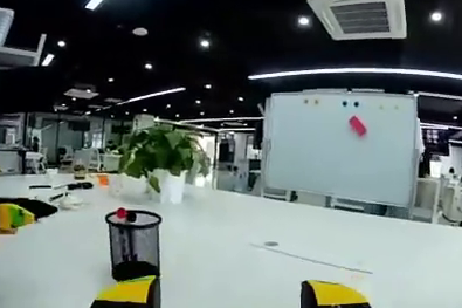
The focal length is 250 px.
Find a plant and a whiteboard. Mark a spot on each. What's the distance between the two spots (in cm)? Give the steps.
Plant: at (161, 146), depth ≈ 86.0 cm
Whiteboard: at (315, 152), depth ≈ 135.8 cm
Difference in the image plane ≈ 75.2 cm
Depth difference = 135.8 - 86.0 = 49.8 cm
Total distance = sqrt(difference in the image plane^2 + depth difference^2) = sqrt(75.2^2 + 49.8^2) = 90.2 cm
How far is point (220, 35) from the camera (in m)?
3.166
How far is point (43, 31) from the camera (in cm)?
257.9
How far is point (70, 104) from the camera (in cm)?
462.5
